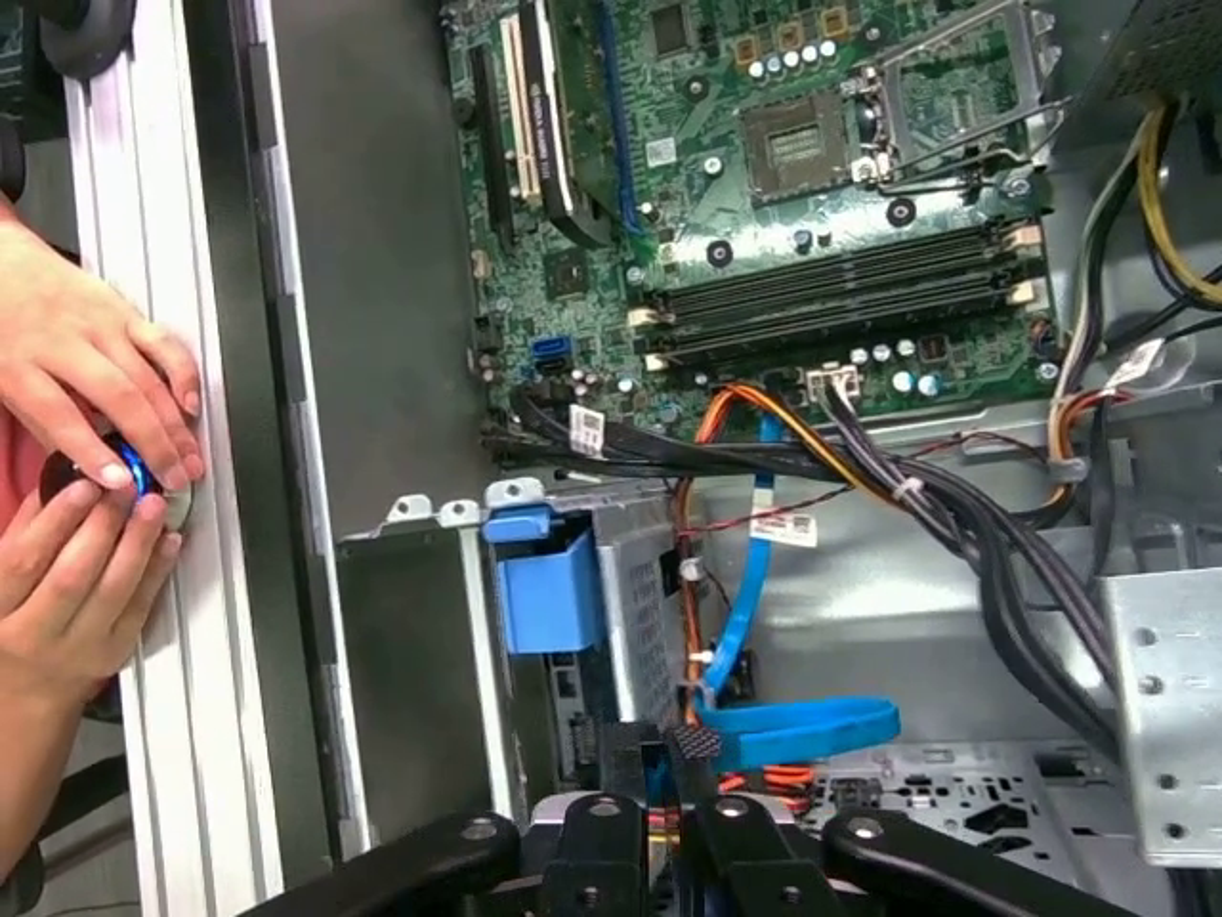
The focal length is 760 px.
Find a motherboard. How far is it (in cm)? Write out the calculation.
Position in the image: (787, 195)
Edge pixels: (469, 219), (1045, 212)
Apparent size = sqrt((1045 - 469)**2 + (219 - 212)**2) = 576 px
Real size ~ 25.5 cm
Distance = focal length * real size / apparent size = 760 * 25.5 / 576 = 33.6 cm
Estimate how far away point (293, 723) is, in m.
0.216
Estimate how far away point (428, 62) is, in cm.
36.3
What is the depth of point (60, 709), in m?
0.477
